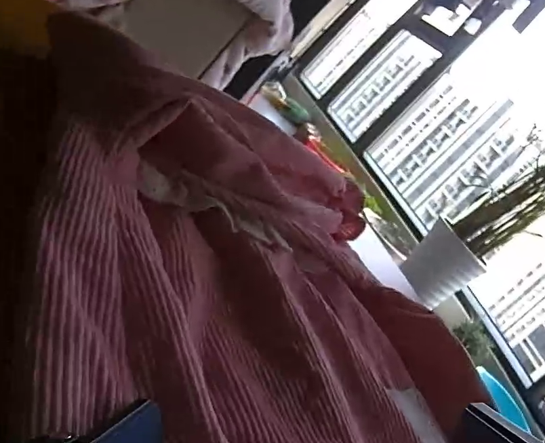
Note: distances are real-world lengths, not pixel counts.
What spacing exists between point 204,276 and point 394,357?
150 millimetres

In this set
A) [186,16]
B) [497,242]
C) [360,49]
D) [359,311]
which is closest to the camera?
[359,311]

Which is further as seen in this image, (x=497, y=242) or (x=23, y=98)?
(x=497, y=242)

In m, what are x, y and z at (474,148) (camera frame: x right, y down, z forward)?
(1.117, -0.429, 2.677)

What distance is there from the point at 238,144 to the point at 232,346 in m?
0.120

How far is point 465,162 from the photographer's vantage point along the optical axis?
8.897 ft

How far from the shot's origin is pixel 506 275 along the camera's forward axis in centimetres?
216.8

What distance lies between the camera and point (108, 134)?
23.4cm

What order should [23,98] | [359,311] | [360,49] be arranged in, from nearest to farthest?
[23,98]
[359,311]
[360,49]

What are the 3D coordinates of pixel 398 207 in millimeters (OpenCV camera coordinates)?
(720, -89, 2853)

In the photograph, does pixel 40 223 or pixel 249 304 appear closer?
pixel 40 223

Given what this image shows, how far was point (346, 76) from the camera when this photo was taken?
12.347ft

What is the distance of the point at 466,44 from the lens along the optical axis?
2.899 meters

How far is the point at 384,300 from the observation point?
0.359m

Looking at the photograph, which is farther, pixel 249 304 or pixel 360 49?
pixel 360 49

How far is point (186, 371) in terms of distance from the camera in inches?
6.67

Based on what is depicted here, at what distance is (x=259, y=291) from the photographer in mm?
248

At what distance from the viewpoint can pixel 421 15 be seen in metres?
3.304

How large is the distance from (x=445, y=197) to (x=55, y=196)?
2774 millimetres

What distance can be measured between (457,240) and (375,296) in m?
1.749

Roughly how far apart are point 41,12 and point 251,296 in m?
0.316

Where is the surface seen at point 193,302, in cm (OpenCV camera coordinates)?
(-3.5, 3.5, 21.7)

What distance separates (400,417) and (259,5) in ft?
2.870
